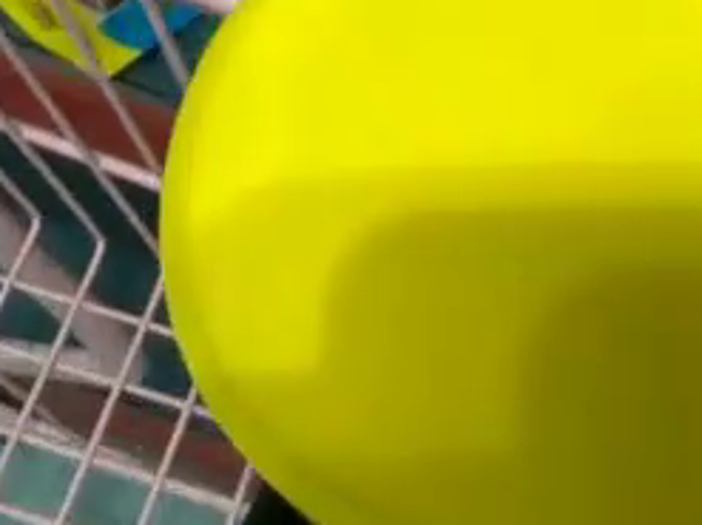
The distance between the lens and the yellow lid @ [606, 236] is 2.8 in.
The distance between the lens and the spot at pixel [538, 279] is 2.8 in.
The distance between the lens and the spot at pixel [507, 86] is 3.1 in.
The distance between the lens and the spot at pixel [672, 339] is 2.6 in.
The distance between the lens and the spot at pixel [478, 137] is 3.0 in.
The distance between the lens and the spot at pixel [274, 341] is 2.8 in.
